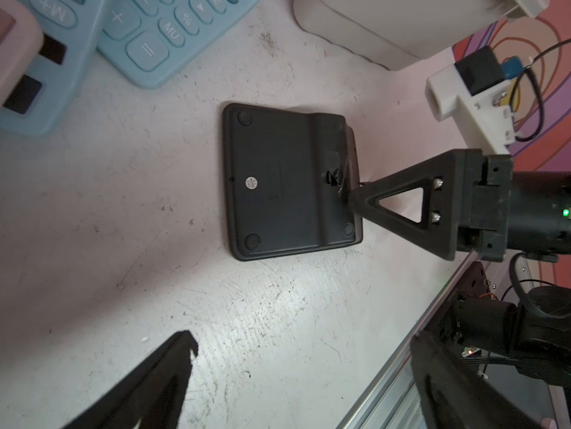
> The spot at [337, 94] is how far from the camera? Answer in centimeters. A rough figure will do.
Looks like 26 cm.
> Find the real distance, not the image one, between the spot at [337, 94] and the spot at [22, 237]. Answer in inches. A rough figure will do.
11 in or so.
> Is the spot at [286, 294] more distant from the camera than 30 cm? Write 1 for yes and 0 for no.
0
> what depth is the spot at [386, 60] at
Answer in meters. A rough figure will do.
0.29 m from the camera.
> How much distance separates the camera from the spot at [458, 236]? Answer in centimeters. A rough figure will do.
Roughly 16 cm.
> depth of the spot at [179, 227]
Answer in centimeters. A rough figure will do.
About 18 cm from the camera.
